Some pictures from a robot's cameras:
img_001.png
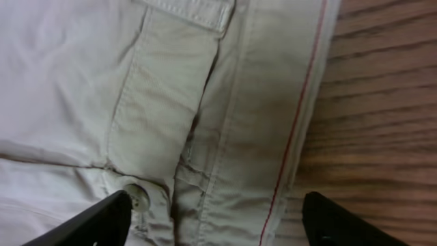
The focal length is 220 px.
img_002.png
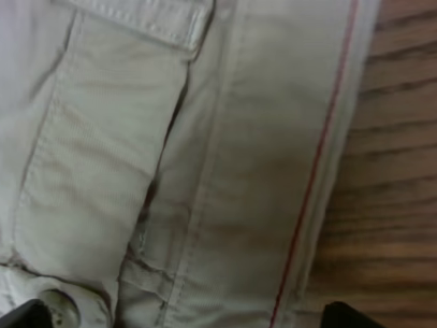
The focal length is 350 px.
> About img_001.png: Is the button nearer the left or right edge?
left
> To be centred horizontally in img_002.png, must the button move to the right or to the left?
right
